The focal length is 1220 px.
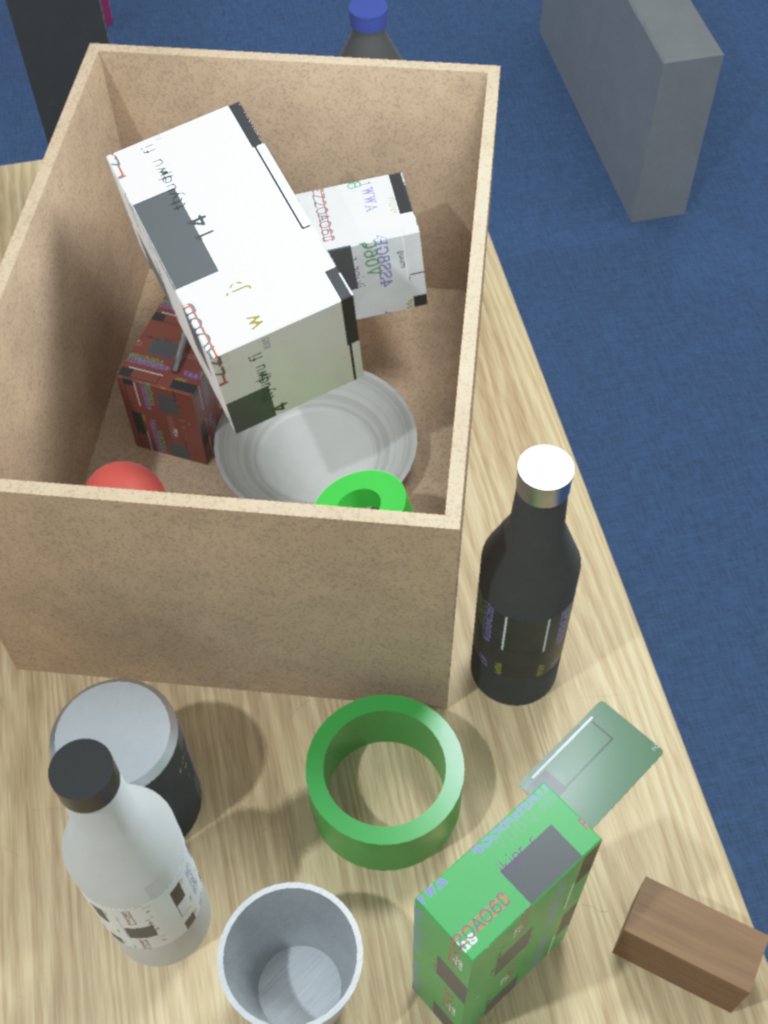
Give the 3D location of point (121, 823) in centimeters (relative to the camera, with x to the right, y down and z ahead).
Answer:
(-12.7, 15.1, 58.9)

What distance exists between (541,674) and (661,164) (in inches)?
64.41

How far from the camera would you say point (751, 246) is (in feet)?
7.445

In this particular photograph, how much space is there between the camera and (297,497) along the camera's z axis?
3.014 feet

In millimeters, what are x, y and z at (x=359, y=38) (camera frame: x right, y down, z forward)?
(-19, -369, 948)

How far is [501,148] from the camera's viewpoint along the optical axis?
2.436 m

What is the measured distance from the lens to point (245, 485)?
91.0cm

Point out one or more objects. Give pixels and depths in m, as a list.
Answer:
- bottle (128, 857): 0.605 m
- block (691, 945): 0.688 m

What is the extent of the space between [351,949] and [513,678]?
0.673ft

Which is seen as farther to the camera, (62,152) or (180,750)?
(62,152)

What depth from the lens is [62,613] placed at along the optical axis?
2.531 ft

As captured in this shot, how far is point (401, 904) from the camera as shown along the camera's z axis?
0.752m

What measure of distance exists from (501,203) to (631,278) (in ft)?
1.002

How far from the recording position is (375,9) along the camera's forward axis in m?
0.935

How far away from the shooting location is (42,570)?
0.729 m

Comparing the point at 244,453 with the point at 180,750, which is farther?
the point at 244,453

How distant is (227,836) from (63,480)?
288mm

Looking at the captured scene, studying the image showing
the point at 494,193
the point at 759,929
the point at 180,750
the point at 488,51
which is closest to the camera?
the point at 180,750
